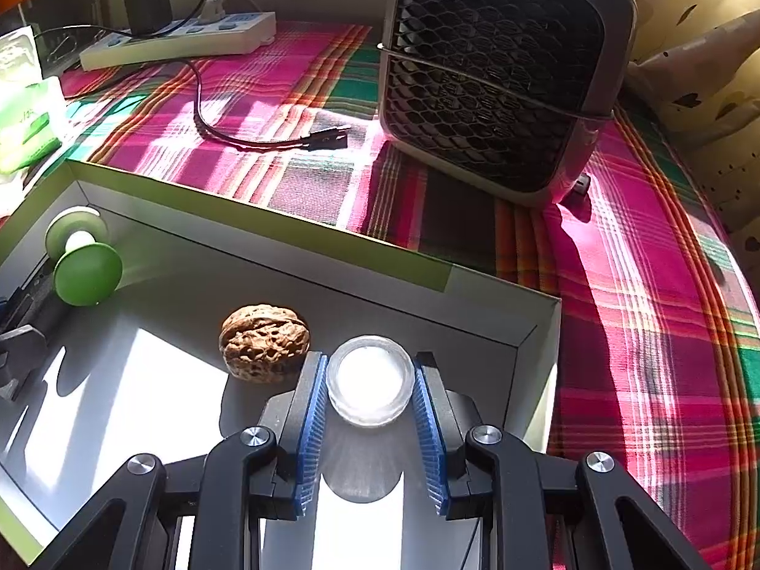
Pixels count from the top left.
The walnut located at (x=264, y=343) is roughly 3 cm across.
